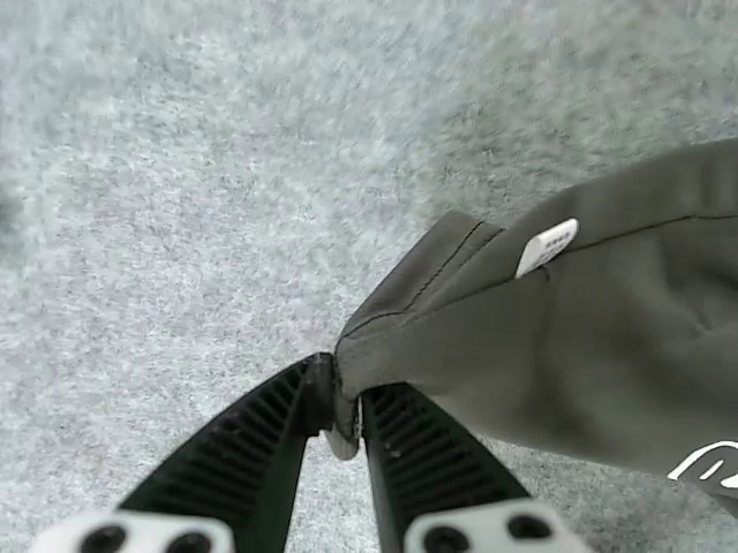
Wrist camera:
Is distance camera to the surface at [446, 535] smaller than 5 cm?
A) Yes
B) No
B
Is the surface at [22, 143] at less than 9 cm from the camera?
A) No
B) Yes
A
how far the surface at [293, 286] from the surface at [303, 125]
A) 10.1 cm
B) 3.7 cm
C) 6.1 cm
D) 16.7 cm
C
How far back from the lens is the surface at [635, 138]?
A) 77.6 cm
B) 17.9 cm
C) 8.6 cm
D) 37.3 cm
B
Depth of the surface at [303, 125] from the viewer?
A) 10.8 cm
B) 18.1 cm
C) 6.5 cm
B
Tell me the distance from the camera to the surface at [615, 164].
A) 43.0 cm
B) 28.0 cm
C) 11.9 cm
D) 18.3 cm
D
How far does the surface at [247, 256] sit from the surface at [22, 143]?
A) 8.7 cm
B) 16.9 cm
A
